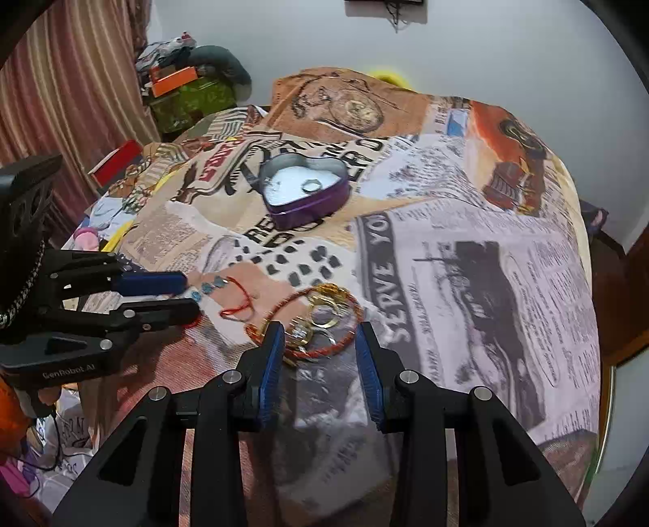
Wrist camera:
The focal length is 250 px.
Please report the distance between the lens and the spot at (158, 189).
38.6 cm

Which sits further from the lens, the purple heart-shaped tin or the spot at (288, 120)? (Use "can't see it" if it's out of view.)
the spot at (288, 120)

